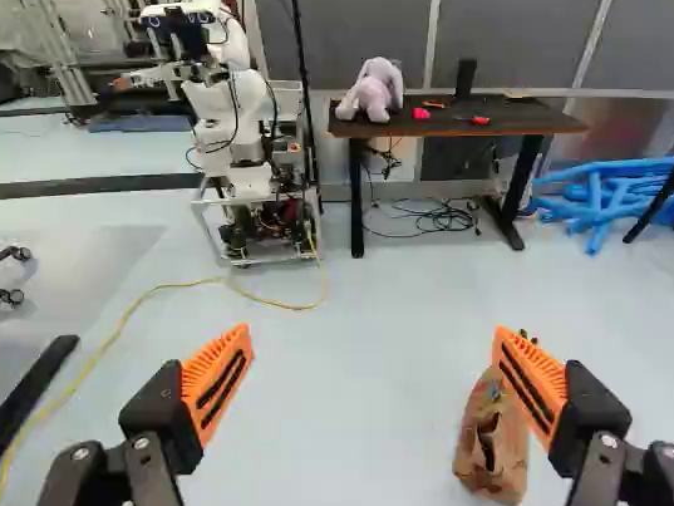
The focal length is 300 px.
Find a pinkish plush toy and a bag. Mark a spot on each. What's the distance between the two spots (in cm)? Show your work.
Pinkish plush toy: at (375, 91), depth ≈ 120.2 cm
Bag: at (495, 447), depth ≈ 63.2 cm
Gap across the image ≈ 113.2 cm
Depth gap = 120.2 - 63.2 = 57.0 cm
Straight-line distance = √(gap across the image² + depth gap²) = √(113.2² + 57.0²) = 126.7 cm
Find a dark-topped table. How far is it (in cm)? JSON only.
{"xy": [513, 114], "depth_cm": 133.5}
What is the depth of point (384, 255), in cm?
162.8
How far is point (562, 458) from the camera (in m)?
0.115
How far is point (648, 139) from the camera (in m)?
1.846
